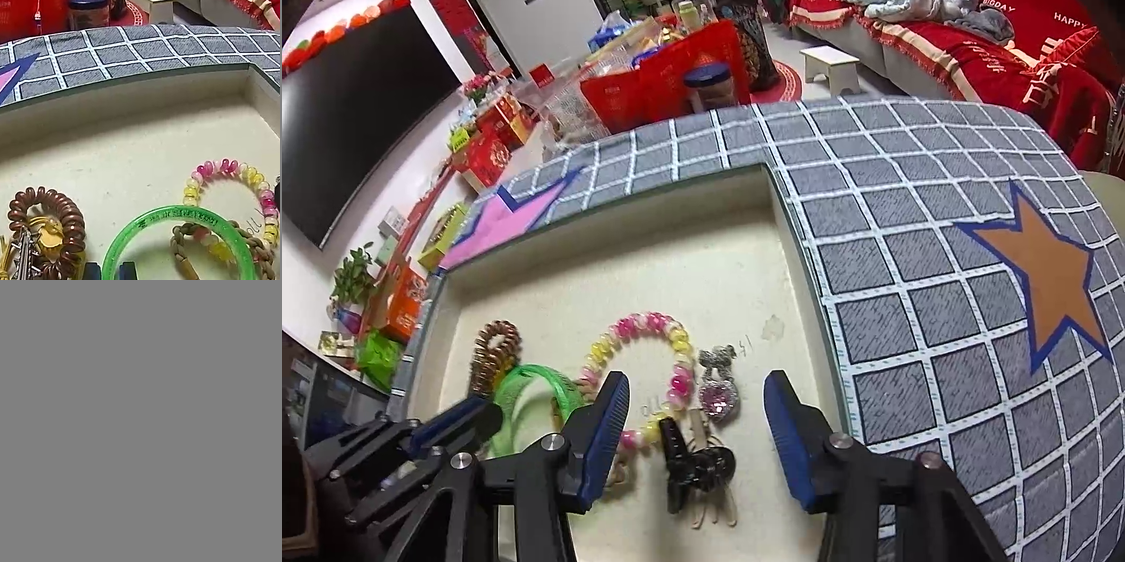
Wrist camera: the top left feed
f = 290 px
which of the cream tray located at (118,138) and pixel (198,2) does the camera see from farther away pixel (198,2)
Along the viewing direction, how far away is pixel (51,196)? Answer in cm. roughly 15.5 centimeters
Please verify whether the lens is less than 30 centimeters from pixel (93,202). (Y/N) Y
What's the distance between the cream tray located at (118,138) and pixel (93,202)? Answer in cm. roughly 5.6 centimeters
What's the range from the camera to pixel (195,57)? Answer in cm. roughly 31.4 centimeters
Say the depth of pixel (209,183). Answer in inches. roughly 7.2 inches
